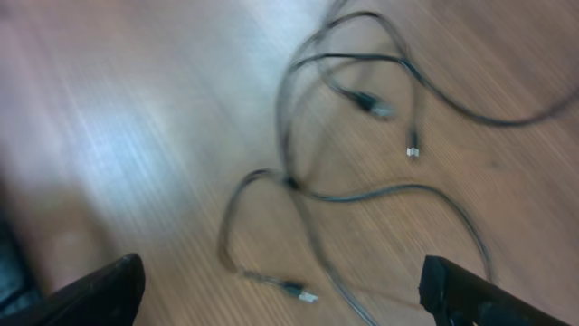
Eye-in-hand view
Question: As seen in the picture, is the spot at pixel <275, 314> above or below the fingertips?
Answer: Below

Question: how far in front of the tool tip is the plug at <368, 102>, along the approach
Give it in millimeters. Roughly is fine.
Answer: 197 mm

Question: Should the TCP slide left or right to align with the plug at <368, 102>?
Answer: Right

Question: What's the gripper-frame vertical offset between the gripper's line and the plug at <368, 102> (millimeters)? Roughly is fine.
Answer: Up by 9 mm

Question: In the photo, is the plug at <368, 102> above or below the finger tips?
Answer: Above

